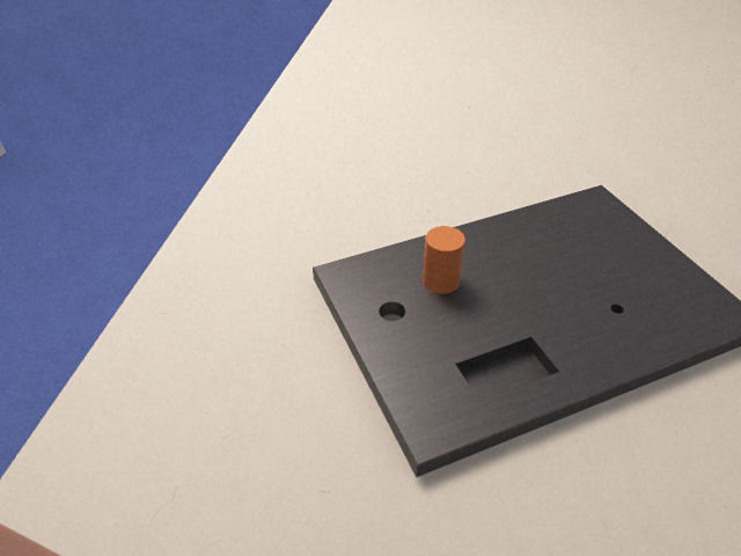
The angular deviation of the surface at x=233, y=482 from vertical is 90 degrees.
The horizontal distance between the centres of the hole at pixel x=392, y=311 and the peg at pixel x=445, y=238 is 3 cm.
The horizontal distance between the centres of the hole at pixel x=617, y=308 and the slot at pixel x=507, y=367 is 7 cm.
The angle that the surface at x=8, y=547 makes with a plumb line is 90 degrees.
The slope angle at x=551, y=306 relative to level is 0 degrees.
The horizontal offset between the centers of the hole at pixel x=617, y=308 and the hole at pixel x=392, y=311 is 10 cm.
